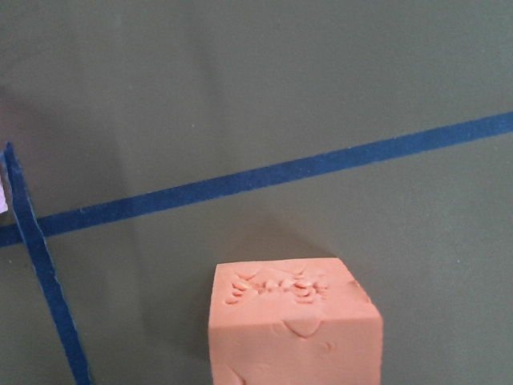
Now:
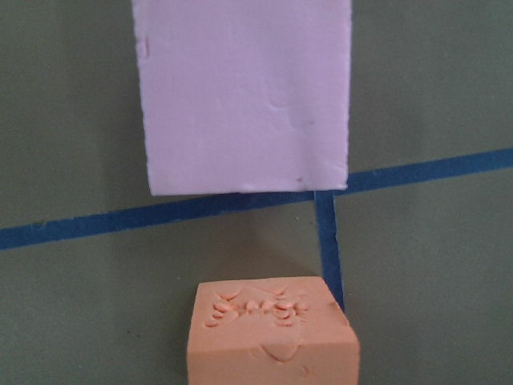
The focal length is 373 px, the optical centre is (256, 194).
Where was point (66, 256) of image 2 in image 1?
out of view
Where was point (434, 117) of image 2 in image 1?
[132, 150]
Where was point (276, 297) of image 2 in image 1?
moved
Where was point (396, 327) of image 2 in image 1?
[141, 364]
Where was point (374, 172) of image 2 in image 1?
[80, 210]
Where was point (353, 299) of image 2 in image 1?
[88, 339]
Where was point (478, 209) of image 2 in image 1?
[203, 240]
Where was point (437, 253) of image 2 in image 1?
[168, 287]
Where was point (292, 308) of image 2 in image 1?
moved
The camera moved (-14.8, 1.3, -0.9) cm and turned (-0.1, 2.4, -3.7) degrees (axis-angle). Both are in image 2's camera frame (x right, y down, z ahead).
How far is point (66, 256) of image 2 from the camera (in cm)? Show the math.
Match in image 1: out of view, so can't triangulate
Depth ≈ 17.5 cm
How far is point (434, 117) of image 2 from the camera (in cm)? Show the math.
Match in image 1: (132, 150)
Lens distortion: small
Corrected for the turn = (132, 150) rotated by (0.1, -2.4, 3.7) degrees = (118, 140)
Shift in x = 118 - 434 = -316 px
Pixels from centre = 118 - 256 = -138 px
Depth = (focal length × move right - pixels from centre × move ahead) / shift = (373 × (-14.8) - (-138) × (-0.9)) / (-316) = (-5520.4 - 124.2) / (-316) = -5644.6 / (-316) = 17.9 cm
